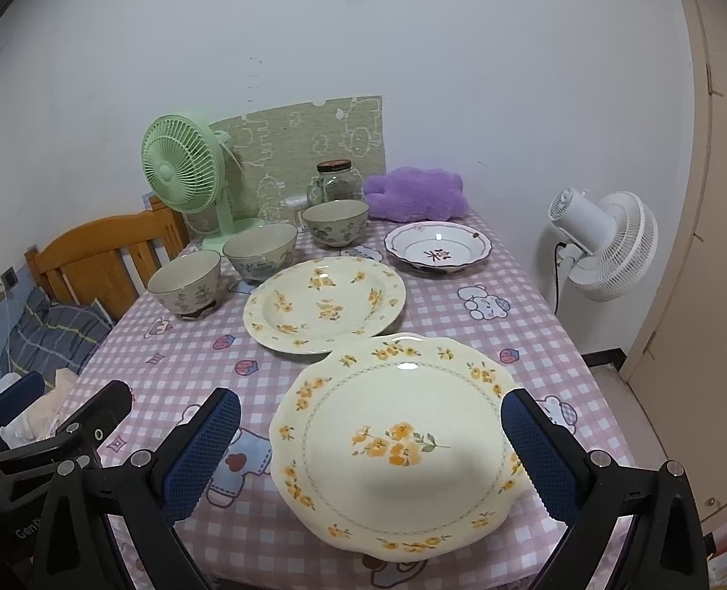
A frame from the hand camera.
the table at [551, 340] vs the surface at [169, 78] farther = the surface at [169, 78]
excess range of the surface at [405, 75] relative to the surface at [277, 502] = 356 millimeters
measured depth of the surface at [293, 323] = 389 millimeters
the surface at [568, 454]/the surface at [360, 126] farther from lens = the surface at [360, 126]
